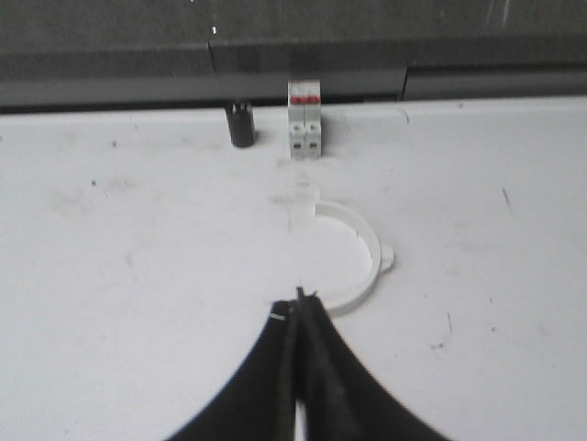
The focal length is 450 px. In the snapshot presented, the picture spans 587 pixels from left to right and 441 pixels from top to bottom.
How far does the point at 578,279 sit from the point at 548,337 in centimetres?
6.9

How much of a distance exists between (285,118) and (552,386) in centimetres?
38.5

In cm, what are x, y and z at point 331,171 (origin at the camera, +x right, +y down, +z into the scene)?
(4.5, -4.3, 50.0)

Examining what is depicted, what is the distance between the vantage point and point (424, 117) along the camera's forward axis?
548 millimetres

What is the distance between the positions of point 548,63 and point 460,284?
0.304 m

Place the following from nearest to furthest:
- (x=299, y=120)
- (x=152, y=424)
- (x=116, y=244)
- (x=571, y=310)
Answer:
(x=152, y=424)
(x=571, y=310)
(x=116, y=244)
(x=299, y=120)

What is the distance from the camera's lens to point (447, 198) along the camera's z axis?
18.48 inches

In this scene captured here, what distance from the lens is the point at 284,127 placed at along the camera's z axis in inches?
21.54

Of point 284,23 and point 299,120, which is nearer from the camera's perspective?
point 299,120

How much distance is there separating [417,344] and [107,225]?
321 mm

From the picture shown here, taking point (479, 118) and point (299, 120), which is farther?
point (479, 118)

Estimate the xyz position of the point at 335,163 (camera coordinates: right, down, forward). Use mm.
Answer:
(50, -53, 508)

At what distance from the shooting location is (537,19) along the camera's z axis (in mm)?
503

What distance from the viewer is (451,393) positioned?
35.3 centimetres

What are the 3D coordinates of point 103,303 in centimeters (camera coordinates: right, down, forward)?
(-17.0, 8.5, 41.3)

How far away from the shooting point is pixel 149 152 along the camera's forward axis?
53.1 centimetres

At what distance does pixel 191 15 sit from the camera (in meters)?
0.545

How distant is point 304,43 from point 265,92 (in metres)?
0.086

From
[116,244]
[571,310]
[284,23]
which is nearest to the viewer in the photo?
[571,310]

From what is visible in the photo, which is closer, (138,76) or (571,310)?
(571,310)

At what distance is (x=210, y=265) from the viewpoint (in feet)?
1.422

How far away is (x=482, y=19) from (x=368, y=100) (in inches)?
6.00

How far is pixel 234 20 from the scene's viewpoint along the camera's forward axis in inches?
20.95
